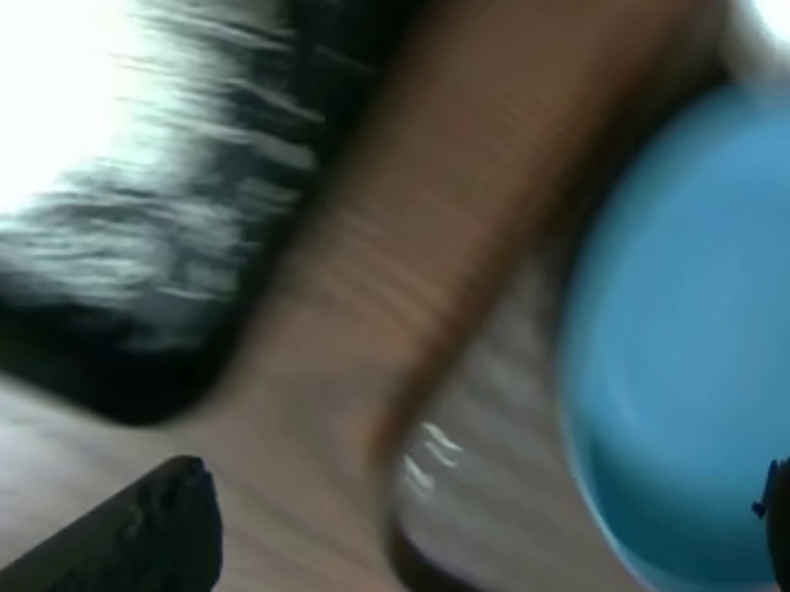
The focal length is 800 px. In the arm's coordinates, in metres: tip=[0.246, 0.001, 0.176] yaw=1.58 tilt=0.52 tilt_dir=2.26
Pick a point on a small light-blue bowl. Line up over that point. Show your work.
Small light-blue bowl: pixel (783, 309)
Going straight down, the gripper lands at: (254, 244)
Error right in the image: about 0.228 m
Error up in the image: about -0.044 m
Image right, in the arm's axes = (cos(yaw), sin(yaw)) = (cos(1.58), sin(1.58)) = (-0.009, 1.000)
Image up, in the arm's axes = (-sin(yaw), cos(yaw)) = (-1.000, -0.009)
Move = error right * image right + error up * image up = 0.228 * (-0.009, 1.000) + (-0.044) * (-1.000, -0.009) = (0.042, 0.228) m
Target = tip + move = (0.246, 0.001) + (0.042, 0.228) = (0.288, 0.229) m
Length of the move = sqrt(0.042^2 + 0.228^2) = 0.232 m
Already lined up (within 0.02 m)? 0.232 >= 0.02, so no
